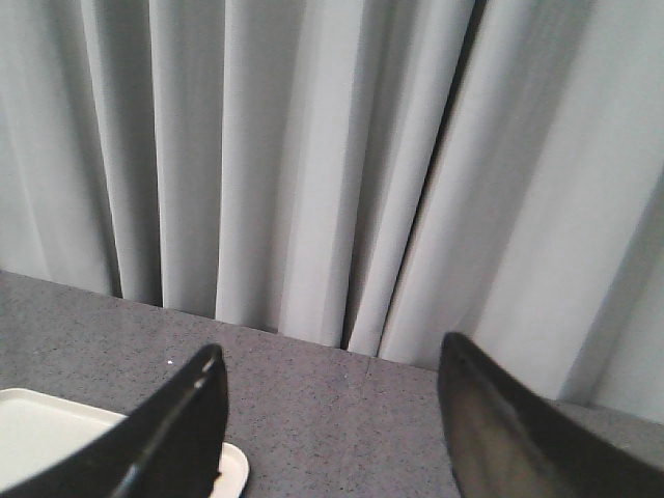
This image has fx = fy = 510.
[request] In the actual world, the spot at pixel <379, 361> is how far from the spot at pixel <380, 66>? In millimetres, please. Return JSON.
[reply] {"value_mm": 378}
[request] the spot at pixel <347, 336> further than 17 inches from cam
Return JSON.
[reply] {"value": true}
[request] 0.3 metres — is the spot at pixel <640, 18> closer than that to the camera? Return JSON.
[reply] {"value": false}
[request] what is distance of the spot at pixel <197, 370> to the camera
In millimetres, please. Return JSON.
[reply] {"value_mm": 96}
